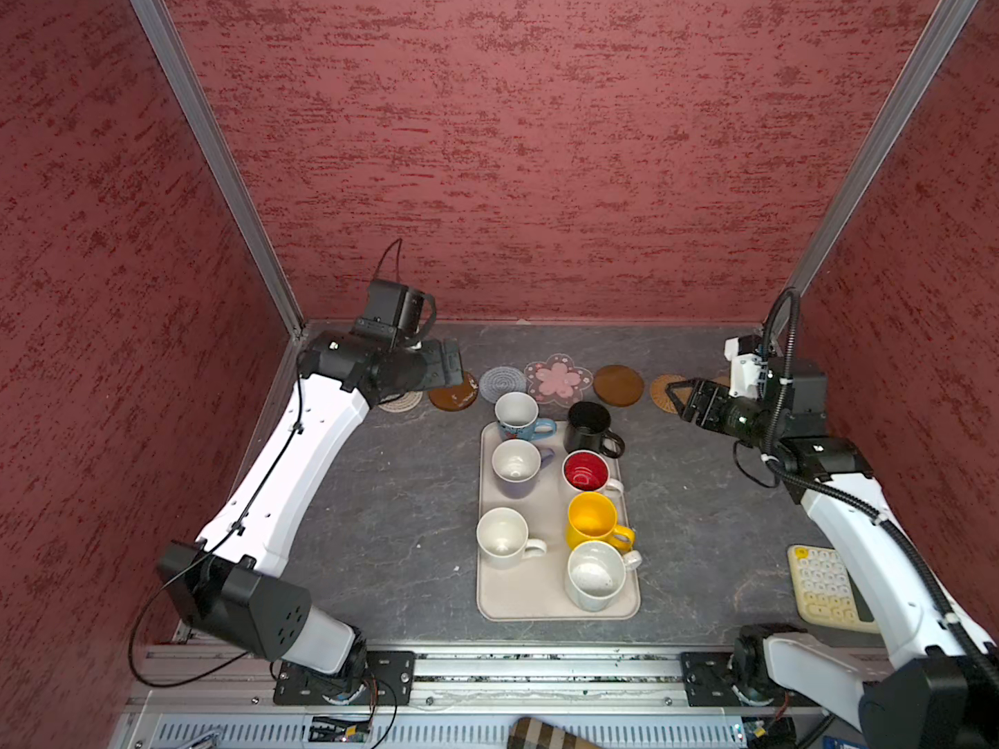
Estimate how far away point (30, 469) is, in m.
0.586
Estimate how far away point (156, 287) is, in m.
0.795
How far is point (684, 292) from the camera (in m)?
1.190
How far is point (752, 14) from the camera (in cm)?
75.6
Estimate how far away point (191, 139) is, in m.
0.883
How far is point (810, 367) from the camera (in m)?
0.598
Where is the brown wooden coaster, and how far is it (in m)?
(619, 385), 1.115 m
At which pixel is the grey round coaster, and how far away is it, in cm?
(496, 381), 111.6 cm
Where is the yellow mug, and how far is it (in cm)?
(591, 517), 89.7 cm
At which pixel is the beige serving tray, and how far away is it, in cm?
(556, 548), 88.2 cm
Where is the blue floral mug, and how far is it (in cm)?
(516, 412), 99.6 cm
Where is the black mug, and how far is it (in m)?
(587, 428), 0.997 m
